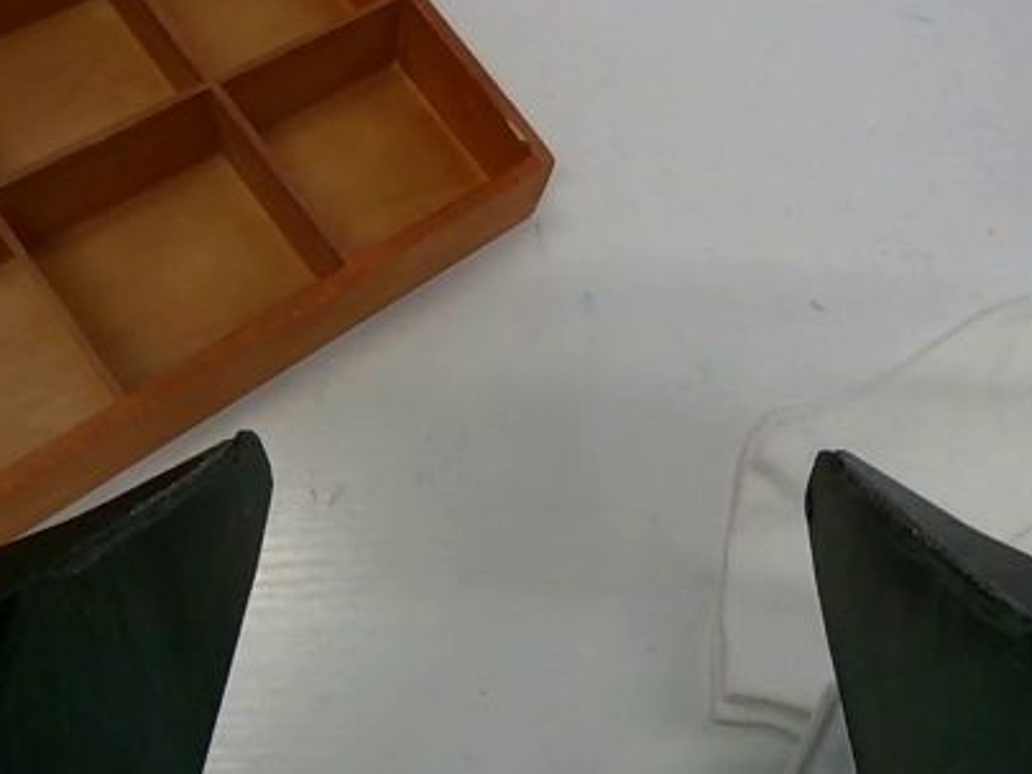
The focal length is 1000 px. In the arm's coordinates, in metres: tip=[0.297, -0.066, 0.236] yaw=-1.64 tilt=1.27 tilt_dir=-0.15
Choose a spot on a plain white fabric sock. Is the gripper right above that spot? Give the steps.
Plain white fabric sock: pixel (1025, 407)
Going straight down, the gripper lands at: (392, 629)
Gap right in the picture ≈ 0.273 m
Gap up in the picture ≈ 0.108 m
Picture right, in the arm's axes = (cos(yaw), sin(yaw)) = (cos(-1.64), sin(-1.64)) = (-0.069, -0.998)
Picture up, in the arm's axes = (-sin(yaw), cos(yaw)) = (0.998, -0.069)
Move = gap right × picture right + gap up × picture up = 0.273 × (-0.069, -0.998) + 0.108 × (0.998, -0.069) = (0.089, -0.280) m
New position = tip + move = (0.297, -0.066) + (0.089, -0.280) = (0.386, -0.346) m
Length of the move = √(0.089² + (-0.280)²) = 0.294 m
Lined up (within 0.02 m)? 0.294 ≥ 0.02, so no
